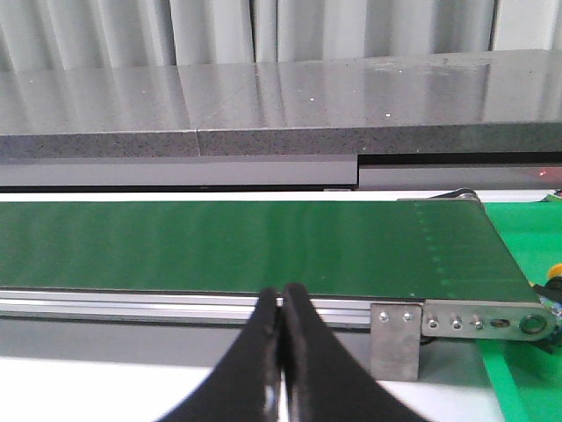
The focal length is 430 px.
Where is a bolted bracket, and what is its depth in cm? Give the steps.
Pixel: (395, 338)
Edges: (370, 342), (419, 343)
Span in pixels = √((419 − 370)² + (343 − 342)²) = 49 px
True span ≈ 3.4 cm
Distance from the camera = focal length × true span ÷ span in pixels = 430 × 3.4 ÷ 49 = 29.8 cm
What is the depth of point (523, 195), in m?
0.574
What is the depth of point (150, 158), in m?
0.652
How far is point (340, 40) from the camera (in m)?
1.165
